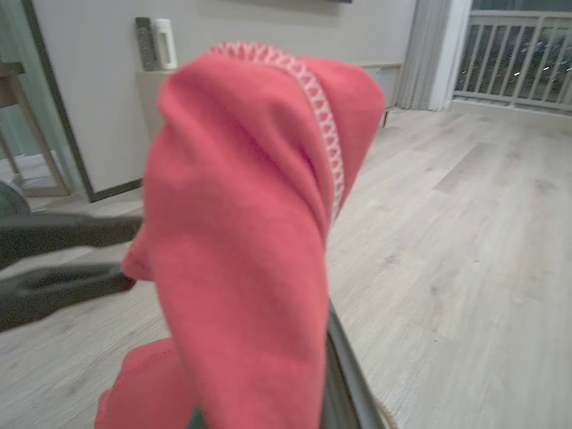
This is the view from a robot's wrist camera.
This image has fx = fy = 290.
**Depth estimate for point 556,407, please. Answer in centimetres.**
Around 59.4 centimetres.

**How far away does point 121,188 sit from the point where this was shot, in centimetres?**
Around 148.3 centimetres.

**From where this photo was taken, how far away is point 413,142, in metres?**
Around 2.376 metres.

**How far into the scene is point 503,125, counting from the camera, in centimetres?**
Around 310.3 centimetres.

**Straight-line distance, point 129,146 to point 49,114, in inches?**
Around 13.3 inches.

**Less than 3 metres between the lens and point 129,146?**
Yes.

